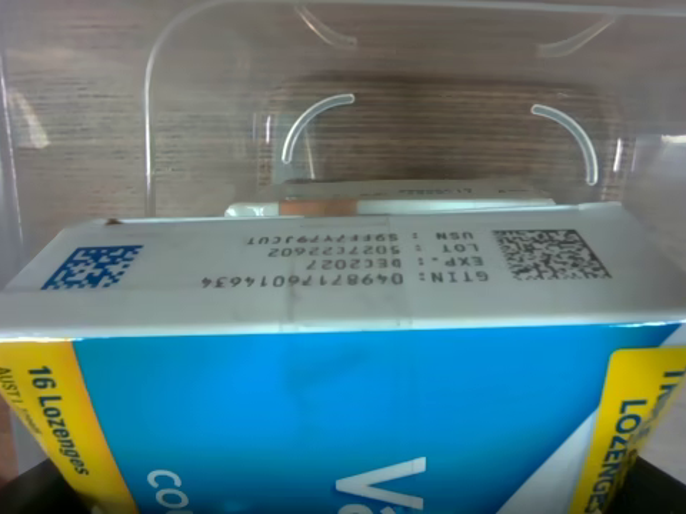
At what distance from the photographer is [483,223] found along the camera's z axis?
64 millimetres

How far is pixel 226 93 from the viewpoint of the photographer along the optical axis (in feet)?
0.511

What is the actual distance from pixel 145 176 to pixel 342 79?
0.255 ft

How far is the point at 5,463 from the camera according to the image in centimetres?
20.7

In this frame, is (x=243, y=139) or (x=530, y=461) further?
(x=243, y=139)

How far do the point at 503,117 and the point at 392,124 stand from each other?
3.5 cm

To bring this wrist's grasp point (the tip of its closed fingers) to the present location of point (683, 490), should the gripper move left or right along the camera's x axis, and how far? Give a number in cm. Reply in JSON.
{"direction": "right", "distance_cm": 4.2}

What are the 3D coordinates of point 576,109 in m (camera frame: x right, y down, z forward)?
(0.073, -0.046, 0.141)

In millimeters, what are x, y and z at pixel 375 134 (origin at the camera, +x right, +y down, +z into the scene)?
(11, -40, 152)

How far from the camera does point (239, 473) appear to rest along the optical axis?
6.0cm

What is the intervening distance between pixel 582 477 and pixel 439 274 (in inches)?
1.34

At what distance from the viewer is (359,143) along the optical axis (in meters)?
0.153

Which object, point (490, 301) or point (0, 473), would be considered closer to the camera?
point (490, 301)

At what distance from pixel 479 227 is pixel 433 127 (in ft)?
0.310

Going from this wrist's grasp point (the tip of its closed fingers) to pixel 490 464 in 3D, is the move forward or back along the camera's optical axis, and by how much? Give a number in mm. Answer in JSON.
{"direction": "back", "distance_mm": 36}

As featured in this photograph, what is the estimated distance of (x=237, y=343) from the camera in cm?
5.0

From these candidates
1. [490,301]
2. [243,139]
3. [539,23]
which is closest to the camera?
[490,301]

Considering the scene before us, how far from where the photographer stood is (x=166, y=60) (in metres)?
0.156

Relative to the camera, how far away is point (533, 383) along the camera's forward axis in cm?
5.1

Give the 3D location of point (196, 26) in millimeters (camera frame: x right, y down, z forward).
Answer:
(-48, -75, 152)

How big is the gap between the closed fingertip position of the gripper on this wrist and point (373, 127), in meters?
0.096

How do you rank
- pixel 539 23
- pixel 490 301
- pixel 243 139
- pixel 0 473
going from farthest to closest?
pixel 0 473, pixel 243 139, pixel 539 23, pixel 490 301

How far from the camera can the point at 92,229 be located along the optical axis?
0.223ft

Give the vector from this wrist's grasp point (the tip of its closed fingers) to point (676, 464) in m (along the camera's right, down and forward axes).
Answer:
(0.119, 0.041, 0.069)

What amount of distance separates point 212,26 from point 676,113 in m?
0.149

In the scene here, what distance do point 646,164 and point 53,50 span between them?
0.201 meters

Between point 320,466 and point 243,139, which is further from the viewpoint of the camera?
point 243,139
